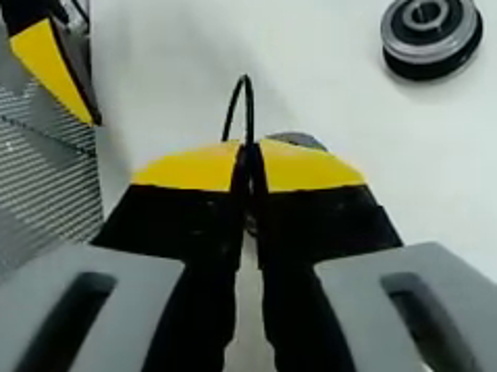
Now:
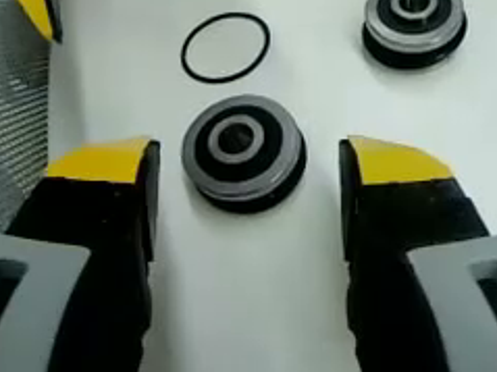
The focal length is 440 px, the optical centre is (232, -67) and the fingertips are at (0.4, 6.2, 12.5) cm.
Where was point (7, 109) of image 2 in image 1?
[62, 190]
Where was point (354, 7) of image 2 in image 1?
[371, 29]
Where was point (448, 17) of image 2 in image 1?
[461, 20]
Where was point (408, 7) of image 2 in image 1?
[421, 19]
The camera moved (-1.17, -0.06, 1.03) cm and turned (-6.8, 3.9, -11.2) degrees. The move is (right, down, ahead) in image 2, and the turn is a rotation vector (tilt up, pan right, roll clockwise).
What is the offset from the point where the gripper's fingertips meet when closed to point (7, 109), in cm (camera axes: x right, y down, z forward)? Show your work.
Same point in image 1: (62, 190)
Lens distortion: too large to triangulate
Estimated depth ≈ 19.3 cm
Right of the camera ≈ -11.6 cm
Down from the camera ≈ 9.1 cm
Offset = (right, down, depth) − fingertips = (-11.6, 9.1, 19.3) − (0.4, 6.2, 12.5) = (-12.0, 2.9, 6.8) cm
Between the fingers? no
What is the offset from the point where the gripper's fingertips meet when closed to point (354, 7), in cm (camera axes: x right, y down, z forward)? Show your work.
Same point in image 1: (371, 29)
Lens distortion: too large to triangulate
Estimated depth ≈ 20.1 cm
Right of the camera ≈ 5.8 cm
Down from the camera ≈ 3.5 cm
Offset = (right, down, depth) − fingertips = (5.8, 3.5, 20.1) − (0.4, 6.2, 12.5) = (5.4, -2.7, 7.6) cm
Between the fingers? no
